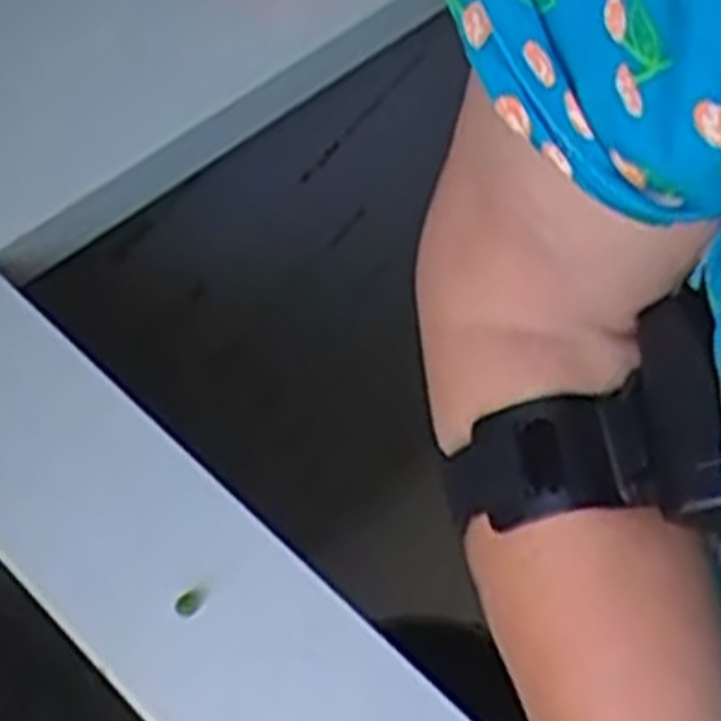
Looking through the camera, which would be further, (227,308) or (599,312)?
(227,308)

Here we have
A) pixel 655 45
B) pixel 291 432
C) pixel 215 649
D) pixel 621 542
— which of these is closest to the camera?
pixel 655 45

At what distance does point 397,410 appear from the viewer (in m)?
1.181

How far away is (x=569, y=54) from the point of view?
0.954ft

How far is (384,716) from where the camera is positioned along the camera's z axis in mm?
524

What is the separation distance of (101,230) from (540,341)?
0.377 m

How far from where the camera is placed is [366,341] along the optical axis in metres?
1.083

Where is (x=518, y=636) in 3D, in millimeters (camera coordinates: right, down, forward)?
(48, 83, 381)

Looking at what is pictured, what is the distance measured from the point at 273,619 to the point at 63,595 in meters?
0.088

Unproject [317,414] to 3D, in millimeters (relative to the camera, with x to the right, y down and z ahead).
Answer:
(-37, 47, 1100)

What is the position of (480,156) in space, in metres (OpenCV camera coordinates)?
(0.036, -0.061, 0.371)

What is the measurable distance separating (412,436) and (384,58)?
496 mm

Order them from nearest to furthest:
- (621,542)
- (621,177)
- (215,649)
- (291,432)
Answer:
(621,177) → (621,542) → (215,649) → (291,432)

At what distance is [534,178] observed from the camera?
35.0 centimetres

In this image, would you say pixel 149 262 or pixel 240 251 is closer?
pixel 149 262

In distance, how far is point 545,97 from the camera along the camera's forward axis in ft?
0.982

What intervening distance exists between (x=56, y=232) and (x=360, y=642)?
10.92 inches

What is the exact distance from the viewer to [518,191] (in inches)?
14.23

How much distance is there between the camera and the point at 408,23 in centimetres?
80.2

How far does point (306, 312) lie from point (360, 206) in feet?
0.334

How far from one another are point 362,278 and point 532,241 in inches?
25.75

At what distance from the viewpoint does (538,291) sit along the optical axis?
37.5cm

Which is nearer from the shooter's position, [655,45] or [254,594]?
[655,45]
